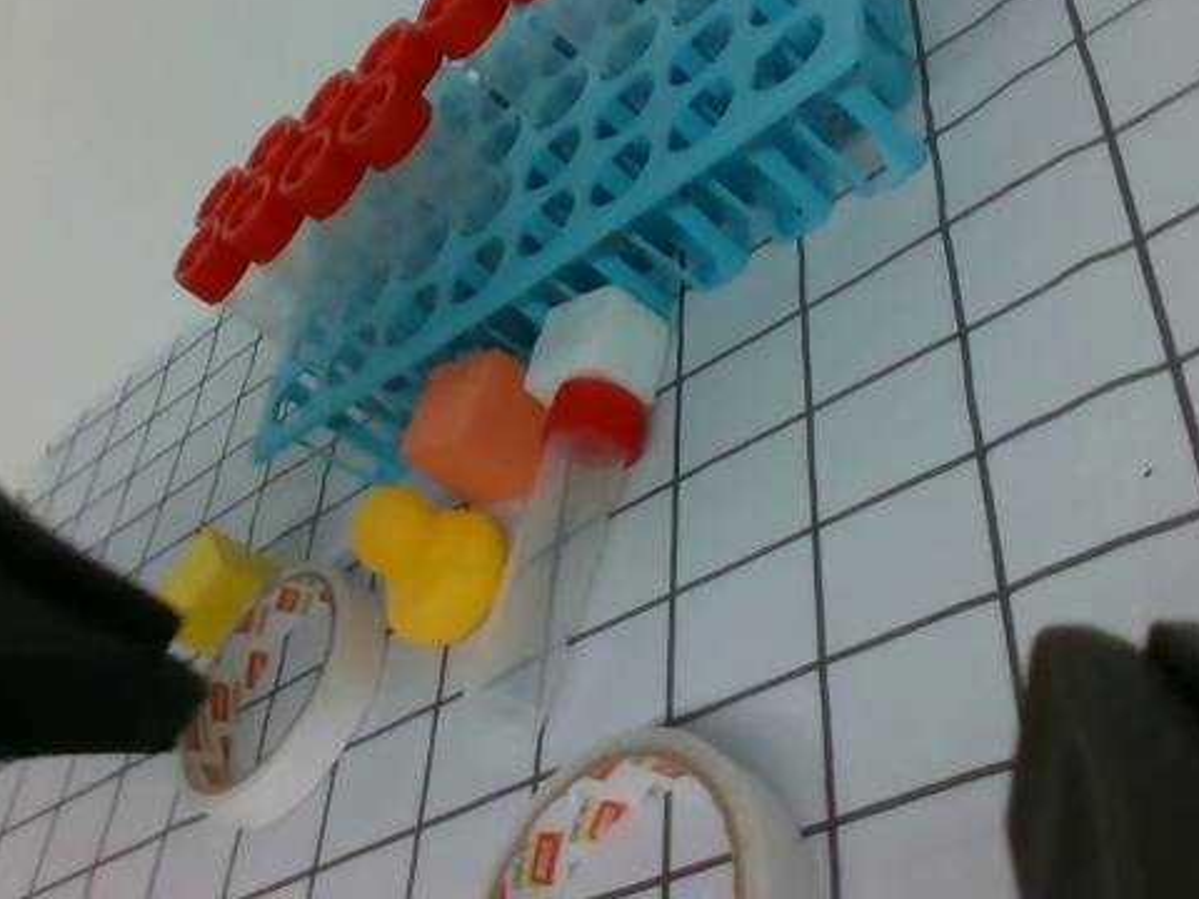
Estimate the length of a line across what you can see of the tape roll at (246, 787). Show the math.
Physical span ~ 8.8 cm
Opposite edges: (223, 818), (344, 577)
Span in the image = sqrt((344 - 223)**2 + (818 - 577)**2) = 270 px
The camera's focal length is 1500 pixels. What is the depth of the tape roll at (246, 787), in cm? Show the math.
Distance = focal length * physical span / span in the image = 1500 * 8.8 / 270 = 48.9 cm
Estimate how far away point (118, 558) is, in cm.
76.3
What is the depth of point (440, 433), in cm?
48.9
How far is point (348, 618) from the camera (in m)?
0.51
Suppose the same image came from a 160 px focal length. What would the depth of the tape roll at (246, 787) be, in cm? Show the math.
Distance = focal length * physical span / span in the image = 160 * 8.8 / 270 = 5.2 cm
